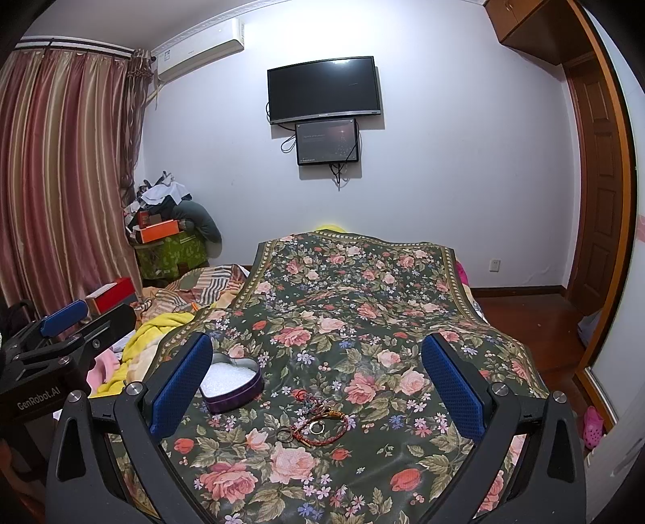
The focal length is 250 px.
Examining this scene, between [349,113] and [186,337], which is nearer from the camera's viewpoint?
[186,337]

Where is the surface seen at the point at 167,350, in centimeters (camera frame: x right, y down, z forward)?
(-28.9, 16.5, 40.8)

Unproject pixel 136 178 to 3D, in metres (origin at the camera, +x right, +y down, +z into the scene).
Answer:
(-1.648, -0.819, 1.776)

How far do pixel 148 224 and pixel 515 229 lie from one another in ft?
8.737

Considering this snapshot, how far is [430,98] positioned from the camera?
1.228 metres

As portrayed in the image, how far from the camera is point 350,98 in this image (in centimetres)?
130.2

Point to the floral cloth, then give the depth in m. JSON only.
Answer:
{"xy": [362, 298], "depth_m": 0.619}

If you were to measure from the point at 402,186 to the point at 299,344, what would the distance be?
1.408 m

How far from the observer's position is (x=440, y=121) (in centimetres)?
127.3

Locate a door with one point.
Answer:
(600, 161)

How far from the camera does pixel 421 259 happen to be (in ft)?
2.812

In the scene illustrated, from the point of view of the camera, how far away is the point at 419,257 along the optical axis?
86.5cm

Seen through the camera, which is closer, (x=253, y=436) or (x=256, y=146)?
(x=253, y=436)

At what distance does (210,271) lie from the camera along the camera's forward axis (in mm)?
1270

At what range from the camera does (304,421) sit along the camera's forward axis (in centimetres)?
27.8

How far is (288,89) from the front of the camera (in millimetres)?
1354

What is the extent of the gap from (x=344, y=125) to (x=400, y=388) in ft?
4.941

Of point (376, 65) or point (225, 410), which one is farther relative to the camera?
point (376, 65)

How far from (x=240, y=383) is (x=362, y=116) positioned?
1.615 metres
